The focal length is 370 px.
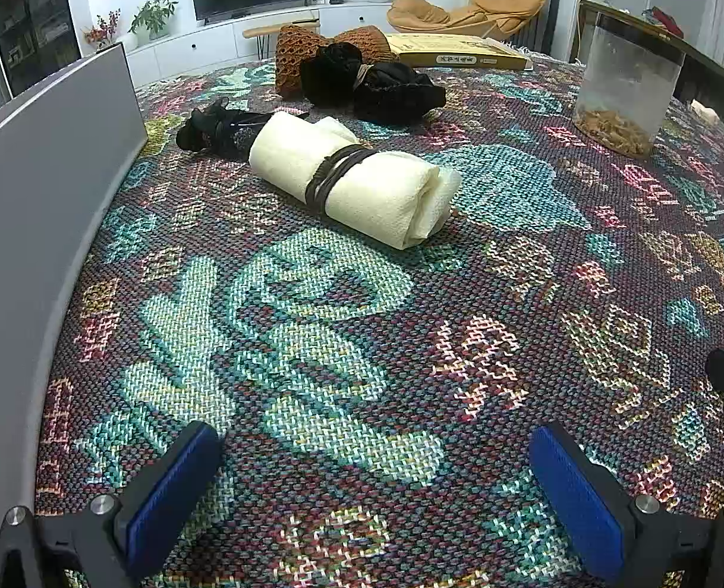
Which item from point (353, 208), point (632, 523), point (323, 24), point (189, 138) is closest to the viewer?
point (632, 523)

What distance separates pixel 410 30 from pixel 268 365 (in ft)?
6.763

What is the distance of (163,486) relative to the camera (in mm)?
70

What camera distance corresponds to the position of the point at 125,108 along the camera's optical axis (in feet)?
0.739

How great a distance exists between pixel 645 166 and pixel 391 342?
290 millimetres

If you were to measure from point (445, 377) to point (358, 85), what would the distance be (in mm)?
230

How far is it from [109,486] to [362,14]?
117.26 inches

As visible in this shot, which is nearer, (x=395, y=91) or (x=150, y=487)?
(x=150, y=487)

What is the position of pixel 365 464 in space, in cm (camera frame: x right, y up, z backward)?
(0.1, -5.3, -10.6)

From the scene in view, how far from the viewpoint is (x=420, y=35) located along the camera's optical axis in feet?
1.385

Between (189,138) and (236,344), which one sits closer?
(236,344)

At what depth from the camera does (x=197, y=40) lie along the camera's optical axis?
200.7cm

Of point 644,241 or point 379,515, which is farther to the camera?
point 644,241

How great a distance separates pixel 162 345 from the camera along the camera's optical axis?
0.134m

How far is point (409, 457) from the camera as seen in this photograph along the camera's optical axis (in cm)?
10.7

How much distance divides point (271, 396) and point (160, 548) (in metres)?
0.067

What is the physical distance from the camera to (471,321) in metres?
0.139

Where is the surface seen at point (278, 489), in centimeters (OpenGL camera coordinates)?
(-2.7, -6.0, -10.0)

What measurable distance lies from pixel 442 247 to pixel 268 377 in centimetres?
9.7

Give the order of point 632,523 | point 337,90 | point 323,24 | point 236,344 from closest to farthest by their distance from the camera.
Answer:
point 632,523
point 236,344
point 337,90
point 323,24

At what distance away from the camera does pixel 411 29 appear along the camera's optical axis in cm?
157.1

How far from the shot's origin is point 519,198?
0.193 m

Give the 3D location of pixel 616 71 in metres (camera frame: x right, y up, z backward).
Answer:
(0.205, 0.189, -0.205)
